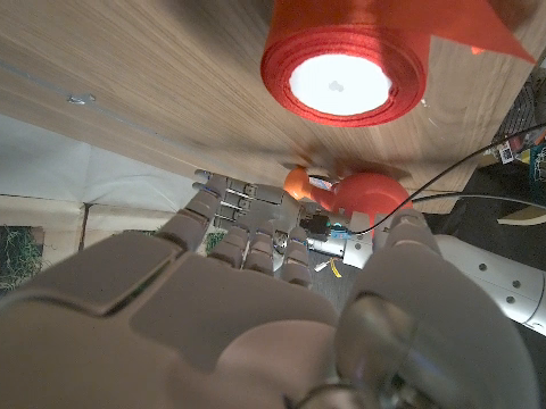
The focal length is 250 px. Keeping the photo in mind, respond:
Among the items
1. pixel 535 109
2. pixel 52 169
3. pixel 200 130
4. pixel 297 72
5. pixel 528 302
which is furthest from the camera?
pixel 535 109

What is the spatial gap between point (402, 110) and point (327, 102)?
0.153ft

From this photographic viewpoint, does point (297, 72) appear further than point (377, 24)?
Yes

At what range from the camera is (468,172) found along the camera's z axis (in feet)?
1.107

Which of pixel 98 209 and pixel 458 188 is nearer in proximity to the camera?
pixel 458 188

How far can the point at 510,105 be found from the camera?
0.617 ft

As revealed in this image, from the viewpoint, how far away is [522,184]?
1.482 metres

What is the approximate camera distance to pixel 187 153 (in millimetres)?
530

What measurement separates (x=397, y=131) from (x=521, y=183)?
1.917 metres

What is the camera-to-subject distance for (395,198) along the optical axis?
376 mm

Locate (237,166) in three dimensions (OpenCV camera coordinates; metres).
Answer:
(-0.074, -0.076, 0.558)

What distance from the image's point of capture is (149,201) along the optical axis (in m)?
0.740

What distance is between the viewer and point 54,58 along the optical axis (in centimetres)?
26.8

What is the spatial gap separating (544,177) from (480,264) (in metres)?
1.639

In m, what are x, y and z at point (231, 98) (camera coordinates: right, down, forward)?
(-0.041, -0.102, 0.270)

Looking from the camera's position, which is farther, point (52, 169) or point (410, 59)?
point (52, 169)

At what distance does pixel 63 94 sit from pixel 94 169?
0.313m

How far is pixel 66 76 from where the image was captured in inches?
11.87

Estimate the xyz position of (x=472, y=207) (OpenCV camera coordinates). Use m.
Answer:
(1.304, 0.017, 1.523)

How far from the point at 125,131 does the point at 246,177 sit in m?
0.274

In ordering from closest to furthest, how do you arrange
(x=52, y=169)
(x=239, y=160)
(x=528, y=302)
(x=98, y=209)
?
(x=528, y=302) → (x=239, y=160) → (x=52, y=169) → (x=98, y=209)

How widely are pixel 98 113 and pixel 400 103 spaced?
41.7 centimetres

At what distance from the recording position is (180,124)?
1.234ft
